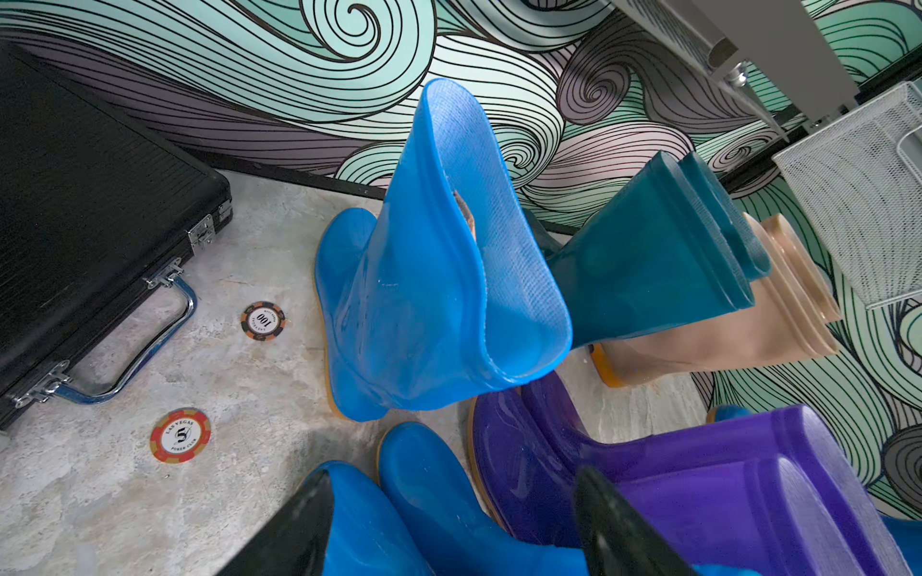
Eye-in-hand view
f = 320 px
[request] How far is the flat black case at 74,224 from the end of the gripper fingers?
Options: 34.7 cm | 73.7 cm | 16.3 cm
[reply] 34.7 cm
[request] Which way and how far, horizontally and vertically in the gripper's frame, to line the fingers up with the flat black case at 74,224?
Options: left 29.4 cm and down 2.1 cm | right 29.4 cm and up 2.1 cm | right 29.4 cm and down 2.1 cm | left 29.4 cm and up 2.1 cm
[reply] left 29.4 cm and up 2.1 cm
